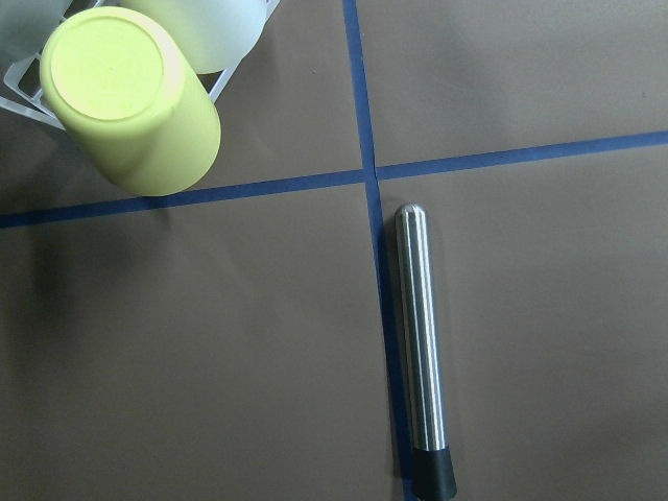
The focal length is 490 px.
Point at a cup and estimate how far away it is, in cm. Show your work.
Position in the image: (121, 88)
Edges: (74, 139), (187, 64)
Apparent size = sqrt((187 - 74)^2 + (139 - 64)^2) = 136 px
Real size: about 5.8 cm
Distance = focal length * real size / apparent size = 490 * 5.8 / 136 = 20.9 cm
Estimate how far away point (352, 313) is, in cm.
35.6
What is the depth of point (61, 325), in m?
0.355
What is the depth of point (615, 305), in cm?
35.5
